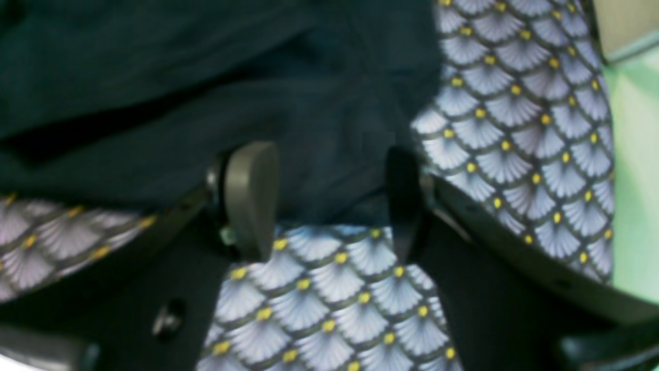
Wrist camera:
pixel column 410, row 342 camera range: 0.175 meters
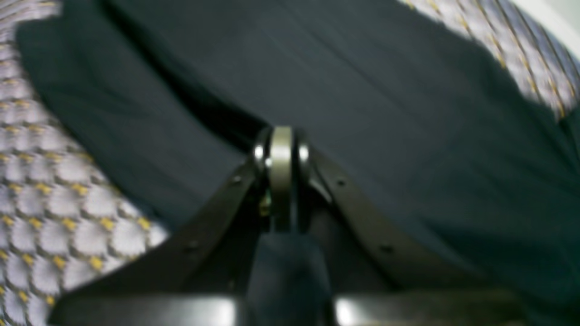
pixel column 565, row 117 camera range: 0.236 meters
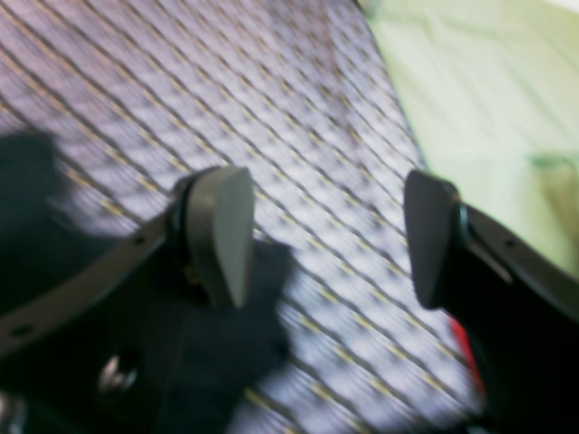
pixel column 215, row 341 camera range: 0.203 meters
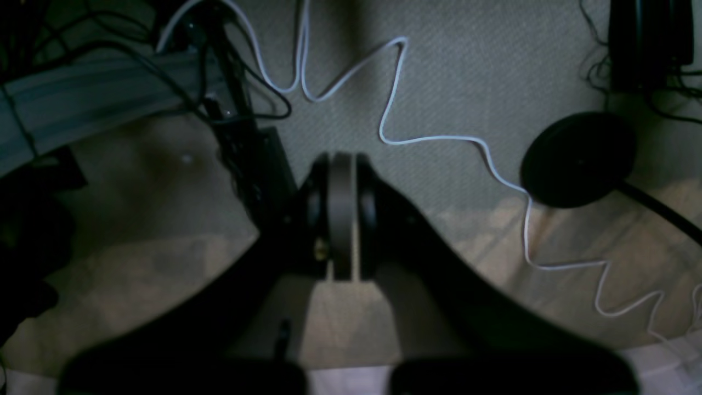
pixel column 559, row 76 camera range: 0.495 meters
